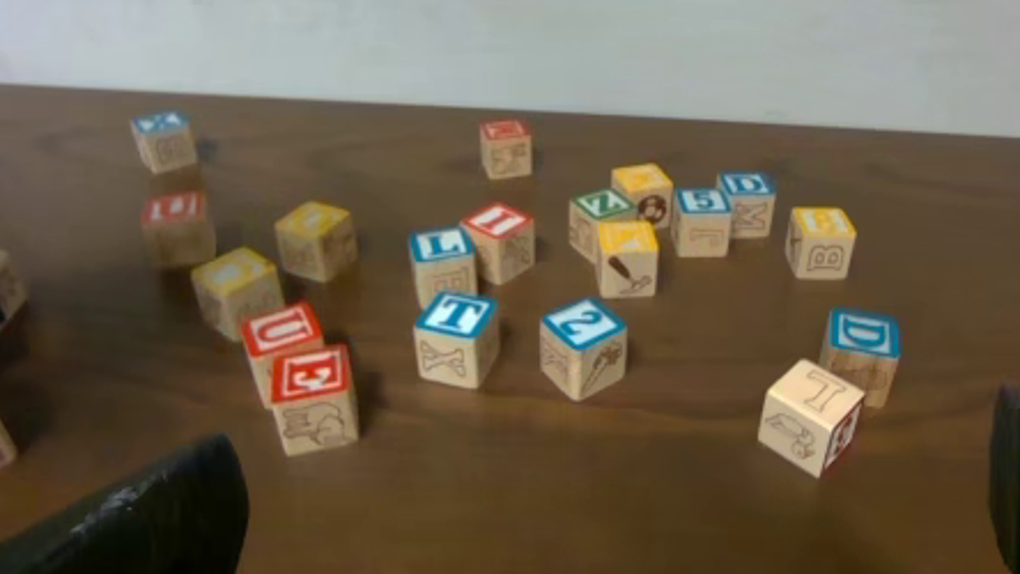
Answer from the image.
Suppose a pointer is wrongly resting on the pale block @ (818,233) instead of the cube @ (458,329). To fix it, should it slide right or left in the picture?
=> left
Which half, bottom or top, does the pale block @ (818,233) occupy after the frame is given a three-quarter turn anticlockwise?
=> bottom
